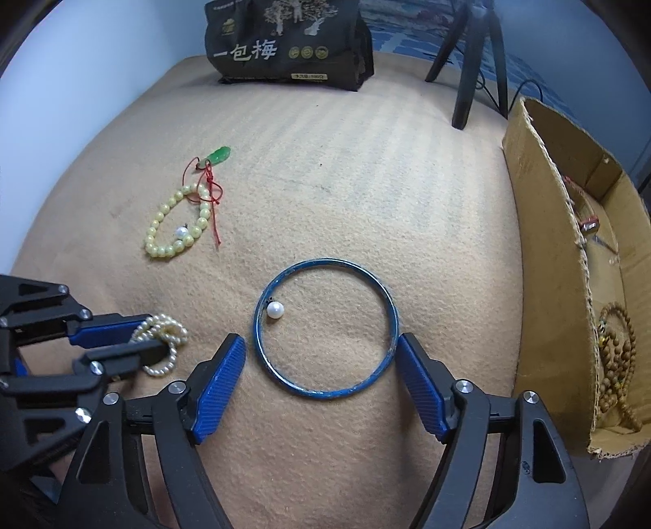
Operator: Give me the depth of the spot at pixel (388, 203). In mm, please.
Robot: Approximately 147 millimetres
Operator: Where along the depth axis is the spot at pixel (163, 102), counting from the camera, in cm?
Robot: Approximately 28.4 centimetres
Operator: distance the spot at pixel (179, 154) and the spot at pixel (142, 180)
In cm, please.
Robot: Approximately 4.5 centimetres
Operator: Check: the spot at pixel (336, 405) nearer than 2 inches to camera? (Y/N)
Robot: N
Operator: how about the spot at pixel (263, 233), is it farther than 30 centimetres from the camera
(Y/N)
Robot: N
